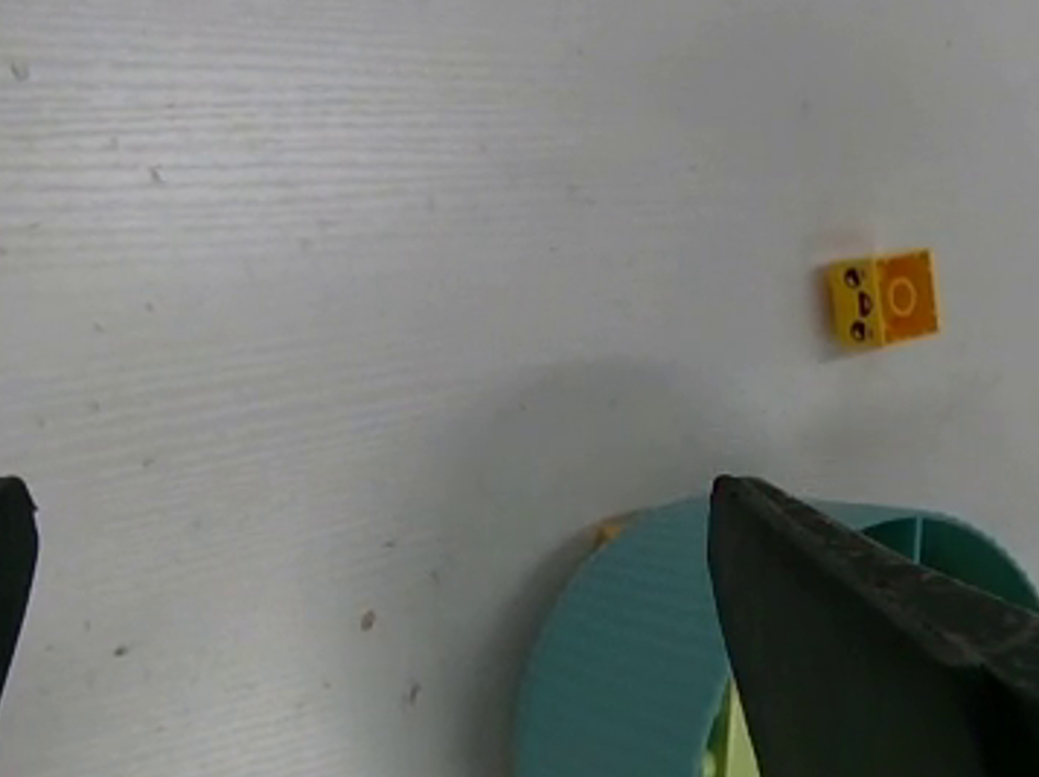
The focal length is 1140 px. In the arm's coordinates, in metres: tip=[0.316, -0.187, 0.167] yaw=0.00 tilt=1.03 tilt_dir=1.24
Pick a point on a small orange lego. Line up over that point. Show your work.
Small orange lego: pixel (880, 292)
Spot straight below the gripper: (93, 475)
Error right in the picture ≈ 0.267 m
Error up in the picture ≈ 0.058 m
Picture right, in the arm's axes = (cos(yaw), sin(yaw)) = (cos(0.00), sin(0.00)) = (1.000, 0.000)
Picture up, in the arm's axes = (-sin(yaw), cos(yaw)) = (0.000, 1.000)
Move = error right × picture right + error up × picture up = 0.267 × (1.000, 0.000) + 0.058 × (0.000, 1.000) = (0.267, 0.058) m
Target = tip + move = (0.316, -0.187) + (0.267, 0.058) = (0.583, -0.129) m
Length of the move = √(0.267² + 0.058²) = 0.273 m
Lined up to begin with (within 0.02 m)? 0.273 ≥ 0.02, so no
